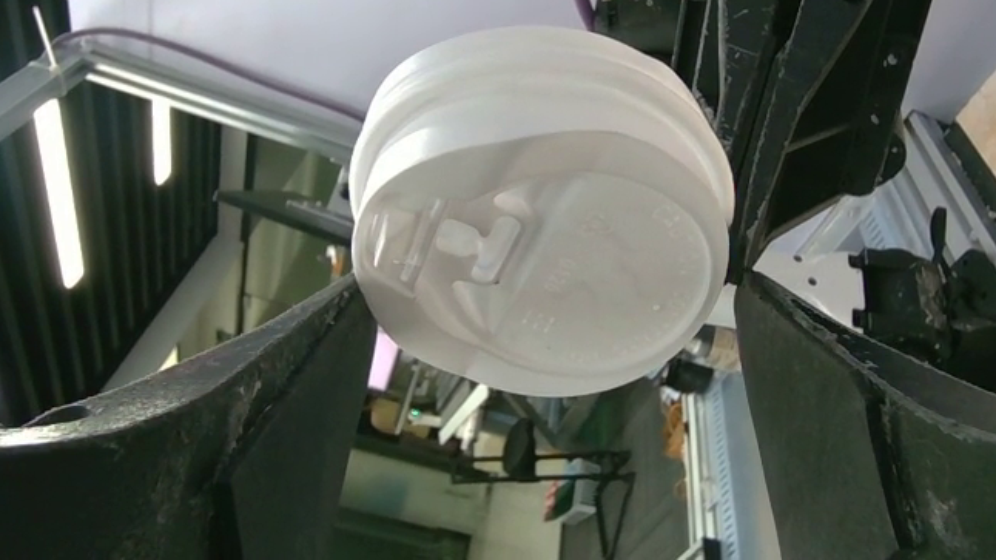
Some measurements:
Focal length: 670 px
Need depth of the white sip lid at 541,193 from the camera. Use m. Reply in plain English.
The distance from the camera to the white sip lid at 541,193 comes out to 0.133 metres.
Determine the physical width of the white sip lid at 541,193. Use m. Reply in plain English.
The width across the white sip lid at 541,193 works out to 0.075 metres.
